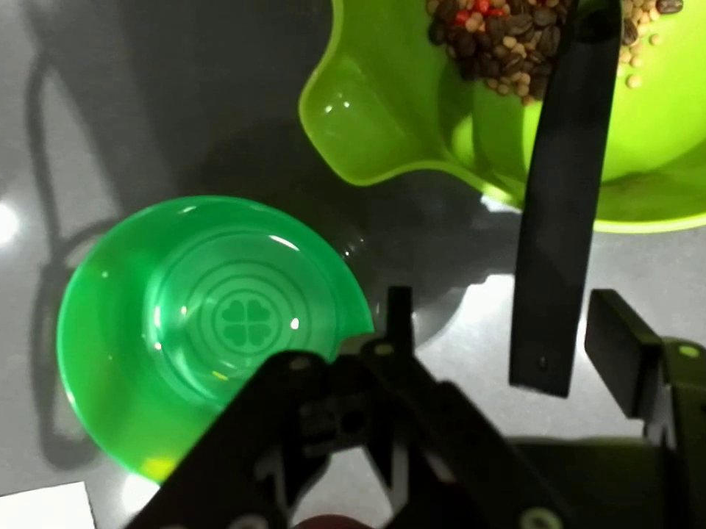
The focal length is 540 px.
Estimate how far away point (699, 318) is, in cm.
26.0
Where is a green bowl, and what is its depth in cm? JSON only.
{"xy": [212, 285], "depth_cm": 24.5}
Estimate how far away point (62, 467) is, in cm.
26.2
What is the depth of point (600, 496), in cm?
8.4
